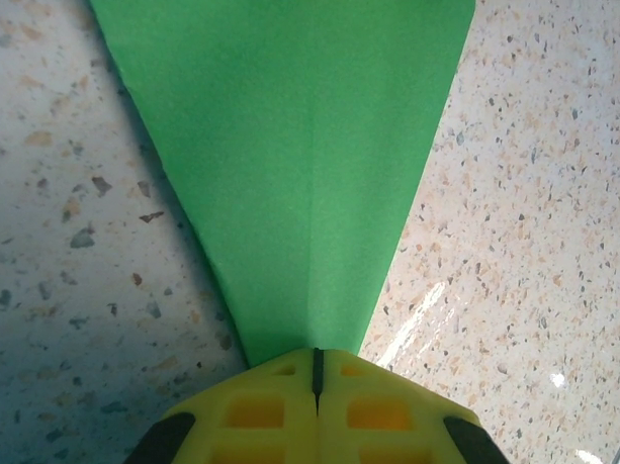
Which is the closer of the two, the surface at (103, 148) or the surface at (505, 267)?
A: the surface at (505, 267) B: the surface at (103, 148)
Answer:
B
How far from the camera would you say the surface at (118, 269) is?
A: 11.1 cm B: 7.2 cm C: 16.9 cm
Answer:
B
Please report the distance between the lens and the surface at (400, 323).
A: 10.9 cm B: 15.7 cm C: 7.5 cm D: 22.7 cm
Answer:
A
